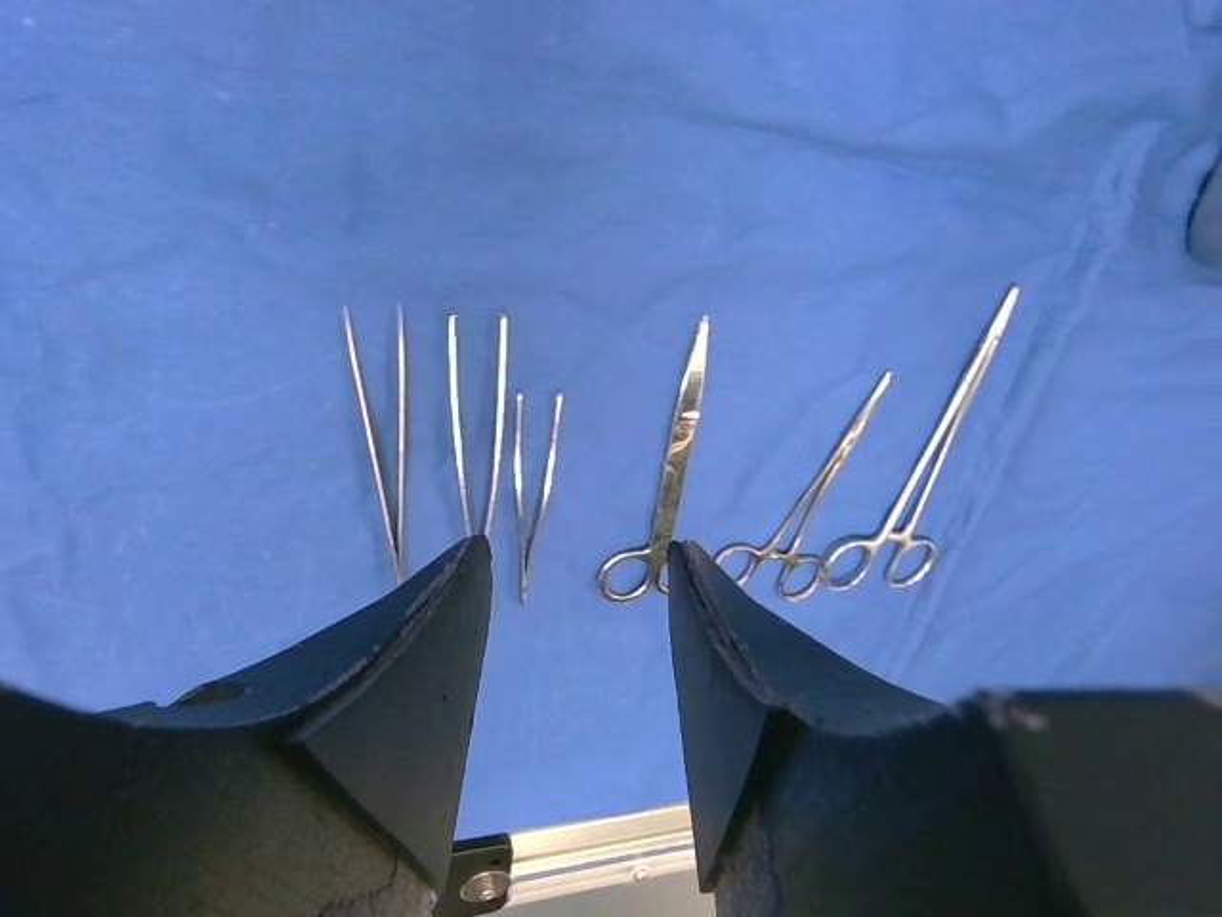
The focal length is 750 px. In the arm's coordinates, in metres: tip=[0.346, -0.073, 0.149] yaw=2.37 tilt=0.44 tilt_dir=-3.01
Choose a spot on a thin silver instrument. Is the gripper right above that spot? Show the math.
Thin silver instrument: at (527, 533)
Going straight down, the gripper lands at: (490, 327)
Error right in the picture ≈ 0.009 m
Error up in the picture ≈ -0.092 m
Picture right, in the arm's axes = (cos(yaw), sin(yaw)) = (cos(2.37), sin(2.37)) = (-0.717, 0.697)
Picture up, in the arm's axes = (-sin(yaw), cos(yaw)) = (-0.697, -0.717)
Move = error right × picture right + error up × picture up = 0.009 × (-0.717, 0.697) + (-0.092) × (-0.697, -0.717) = (0.058, 0.072) m
New position = tip + move = (0.346, -0.073) + (0.058, 0.072) = (0.404, -0.001) m
Distance to move = √(0.058² + 0.072²) = 0.092 m
Lined up (within 0.02 m)? 0.092 ≥ 0.02, so no
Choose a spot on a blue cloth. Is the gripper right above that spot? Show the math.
Blue cloth: at (833, 180)
Going straight down, the gripper lands at: (490, 327)
Error right in the picture ≈ 0.124 m
Error up in the picture ≈ 0.042 m
Picture right, in the arm's axes = (cos(yaw), sin(yaw)) = (cos(2.37), sin(2.37)) = (-0.717, 0.697)
Picture up, in the arm's axes = (-sin(yaw), cos(yaw)) = (-0.697, -0.717)
Move = error right × picture right + error up × picture up = 0.124 × (-0.717, 0.697) + 0.042 × (-0.697, -0.717) = (-0.118, 0.056) m
New position = tip + move = (0.346, -0.073) + (-0.118, 0.056) = (0.228, -0.017) m
Distance to move = √((-0.118)² + 0.056²) = 0.131 m
Lined up (within 0.02 m)? 0.131 ≥ 0.02, so no
